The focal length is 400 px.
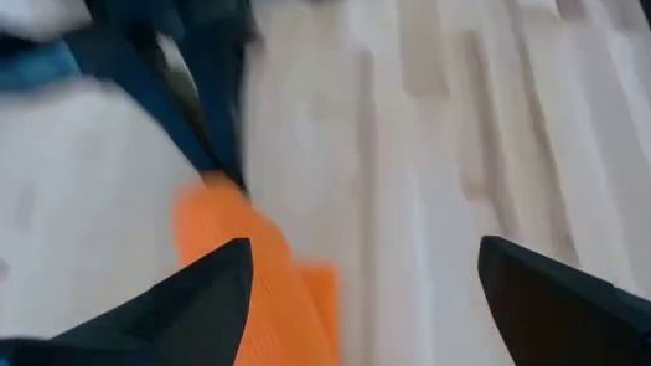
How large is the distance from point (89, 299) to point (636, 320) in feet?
1.058

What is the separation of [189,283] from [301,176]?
0.865 feet

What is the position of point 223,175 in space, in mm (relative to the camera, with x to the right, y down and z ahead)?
(-47, -3, 186)

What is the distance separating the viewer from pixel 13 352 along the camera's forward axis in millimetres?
35

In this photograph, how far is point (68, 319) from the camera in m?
0.283

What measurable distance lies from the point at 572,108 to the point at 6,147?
0.504 metres

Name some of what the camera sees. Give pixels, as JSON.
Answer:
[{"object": "orange fabric", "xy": [264, 305]}]

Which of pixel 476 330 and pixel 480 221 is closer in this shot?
pixel 476 330

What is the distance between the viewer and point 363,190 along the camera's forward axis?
33.5cm

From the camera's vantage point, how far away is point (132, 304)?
0.067 metres

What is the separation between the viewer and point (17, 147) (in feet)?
1.101

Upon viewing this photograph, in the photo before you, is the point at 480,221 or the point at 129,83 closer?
the point at 129,83

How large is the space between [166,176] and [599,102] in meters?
0.405

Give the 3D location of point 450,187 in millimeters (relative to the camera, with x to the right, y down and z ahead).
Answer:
(106, 4, 339)

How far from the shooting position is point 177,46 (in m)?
0.165

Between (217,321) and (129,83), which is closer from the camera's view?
(217,321)

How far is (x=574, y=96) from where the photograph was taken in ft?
1.256

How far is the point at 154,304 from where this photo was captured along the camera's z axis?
0.220ft
